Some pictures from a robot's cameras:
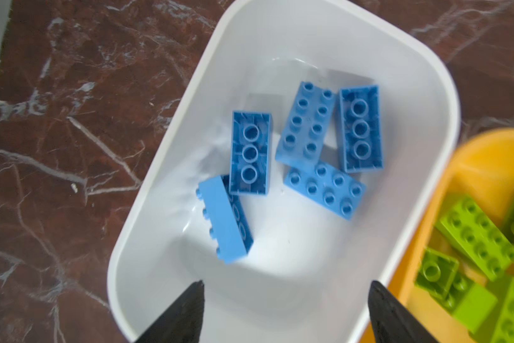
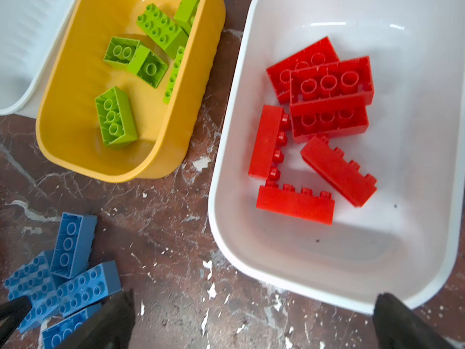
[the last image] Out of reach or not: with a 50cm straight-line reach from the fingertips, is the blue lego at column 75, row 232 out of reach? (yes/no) No
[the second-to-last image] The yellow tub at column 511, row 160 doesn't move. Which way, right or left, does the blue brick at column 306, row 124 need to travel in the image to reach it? right
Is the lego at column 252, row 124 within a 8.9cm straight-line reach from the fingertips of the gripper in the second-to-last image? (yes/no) No
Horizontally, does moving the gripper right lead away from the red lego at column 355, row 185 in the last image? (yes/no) No
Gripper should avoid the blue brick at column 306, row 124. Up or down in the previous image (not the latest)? down
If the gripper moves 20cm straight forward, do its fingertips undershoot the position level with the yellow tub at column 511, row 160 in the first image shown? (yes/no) No
